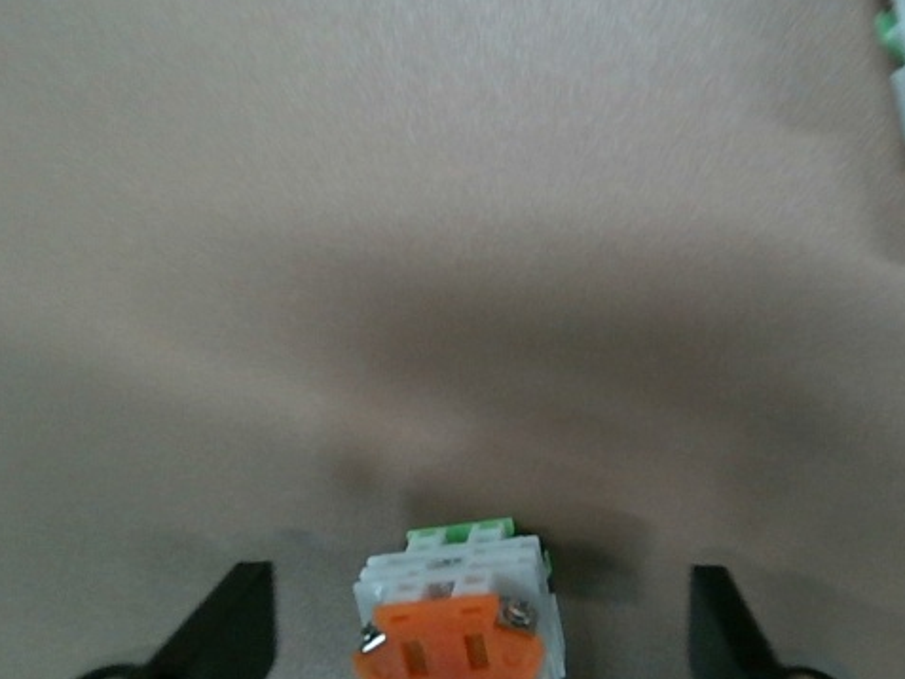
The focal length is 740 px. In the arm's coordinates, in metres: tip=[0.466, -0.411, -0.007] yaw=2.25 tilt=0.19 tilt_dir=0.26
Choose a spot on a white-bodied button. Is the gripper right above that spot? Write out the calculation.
White-bodied button: pixel (458, 668)
Going straight down, the gripper lands at: (483, 583)
Gap right in the image ≈ -0.001 m
Gap up in the image ≈ 0.002 m
Image right, in the arm's axes = (cos(yaw), sin(yaw)) = (cos(2.25), sin(2.25)) = (-0.628, 0.778)
Image up, in the arm's axes = (-sin(yaw), cos(yaw)) = (-0.778, -0.628)
Move = gap right × image right + gap up × image up = -0.001 × (-0.628, 0.778) + 0.002 × (-0.778, -0.628) = (-0.001, -0.002) m
Target = tip + move = (0.466, -0.411) + (-0.001, -0.002) = (0.465, -0.413) m
Length of the move = √((-0.001)² + (-0.002)²) = 0.002 m
Lined up (within 0.02 m)? 0.002 < 0.02, so yes
